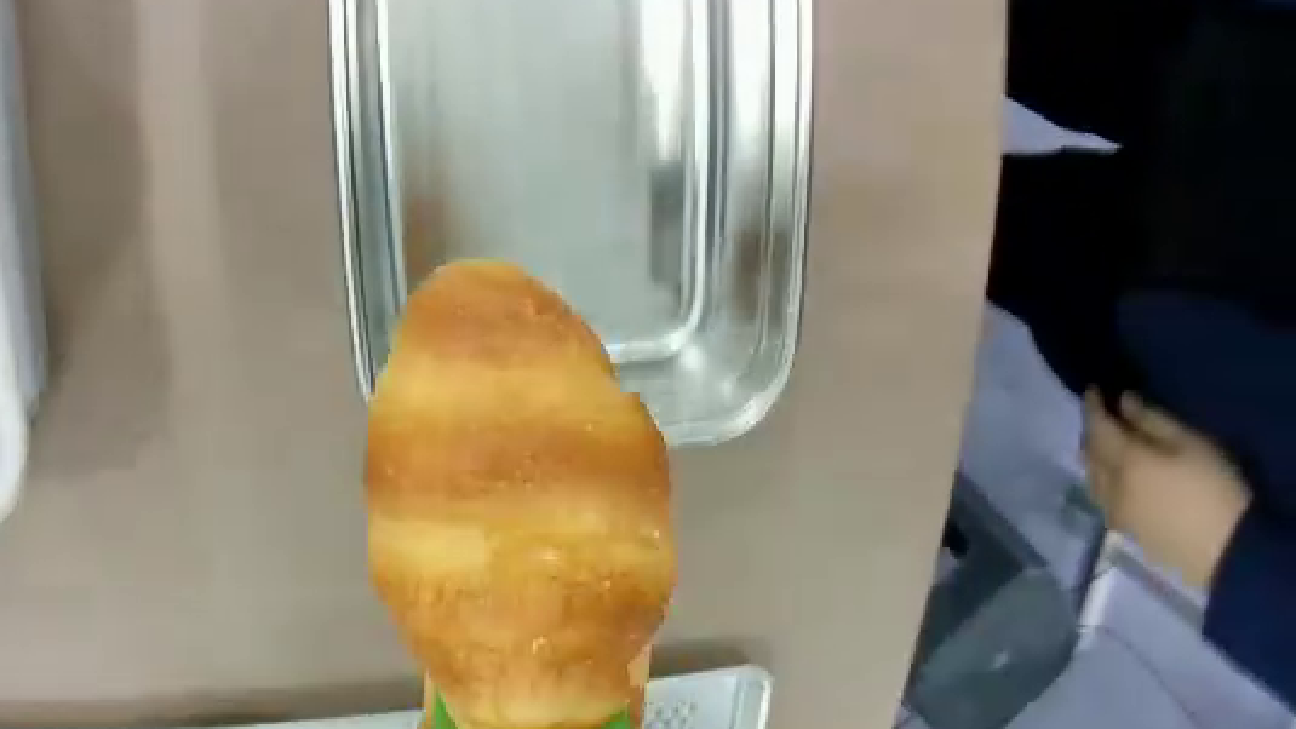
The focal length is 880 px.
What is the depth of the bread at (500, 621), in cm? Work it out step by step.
Actual span ≈ 3.5 cm
Edges: (401, 629), (665, 608)
Span in pixels = sqrt((665 - 401)^2 + (629 - 608)^2) = 265 px
Depth = focal length * actual span / span in pixels = 880 * 3.5 / 265 = 11.6 cm
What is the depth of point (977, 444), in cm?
146.1
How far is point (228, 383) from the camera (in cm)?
28.1
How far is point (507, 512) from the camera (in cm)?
10.7
